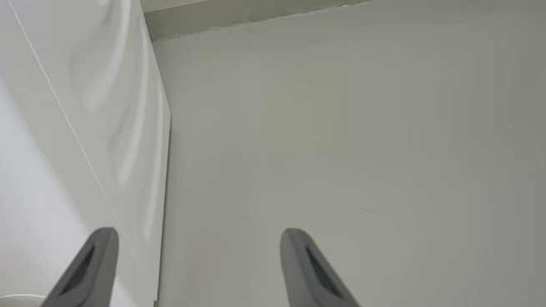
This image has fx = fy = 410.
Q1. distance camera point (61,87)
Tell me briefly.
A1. Maybe 28.8 cm.

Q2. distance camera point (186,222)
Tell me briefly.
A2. Maybe 57.3 cm.

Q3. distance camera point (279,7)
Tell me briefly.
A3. Maybe 102.1 cm.

